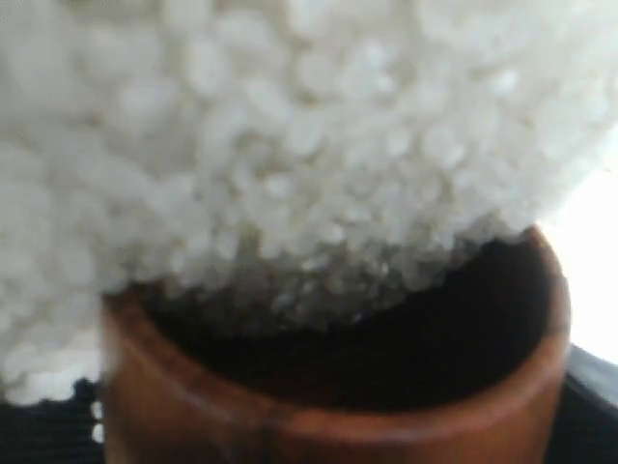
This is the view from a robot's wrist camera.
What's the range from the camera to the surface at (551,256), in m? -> 0.085 m
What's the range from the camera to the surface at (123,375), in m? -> 0.067 m
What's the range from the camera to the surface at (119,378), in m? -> 0.068 m
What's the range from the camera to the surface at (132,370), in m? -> 0.065 m
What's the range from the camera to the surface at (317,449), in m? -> 0.055 m
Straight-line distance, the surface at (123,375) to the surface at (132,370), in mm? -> 3 mm
